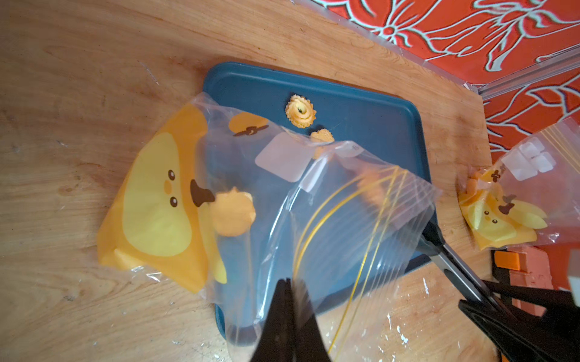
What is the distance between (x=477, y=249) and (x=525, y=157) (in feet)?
0.667

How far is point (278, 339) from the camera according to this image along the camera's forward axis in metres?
0.063

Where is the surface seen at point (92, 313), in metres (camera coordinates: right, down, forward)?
(-0.150, 0.097, 0.151)

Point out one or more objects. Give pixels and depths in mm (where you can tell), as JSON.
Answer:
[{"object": "flower cookie", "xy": [301, 110], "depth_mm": 262}, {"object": "blue tray", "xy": [360, 103], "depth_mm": 324}, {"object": "clear resealable bag", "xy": [329, 219]}]

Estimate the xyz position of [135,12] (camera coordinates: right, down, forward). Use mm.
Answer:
(-149, -143, 190)

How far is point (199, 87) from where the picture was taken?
8.26 inches

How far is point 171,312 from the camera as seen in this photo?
174mm

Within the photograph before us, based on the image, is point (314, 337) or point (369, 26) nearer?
point (314, 337)

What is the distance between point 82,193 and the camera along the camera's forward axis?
0.157m

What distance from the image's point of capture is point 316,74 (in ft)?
0.957

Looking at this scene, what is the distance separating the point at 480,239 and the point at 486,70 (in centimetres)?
42.8

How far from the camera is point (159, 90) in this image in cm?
19.1

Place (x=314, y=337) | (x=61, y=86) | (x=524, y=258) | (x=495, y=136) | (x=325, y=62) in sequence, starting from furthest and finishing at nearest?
1. (x=495, y=136)
2. (x=524, y=258)
3. (x=325, y=62)
4. (x=61, y=86)
5. (x=314, y=337)

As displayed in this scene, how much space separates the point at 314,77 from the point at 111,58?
22.3 centimetres

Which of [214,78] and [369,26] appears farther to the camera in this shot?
[369,26]

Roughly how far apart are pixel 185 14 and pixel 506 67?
0.762m

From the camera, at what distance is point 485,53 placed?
47.7 cm

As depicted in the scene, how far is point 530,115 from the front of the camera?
561mm
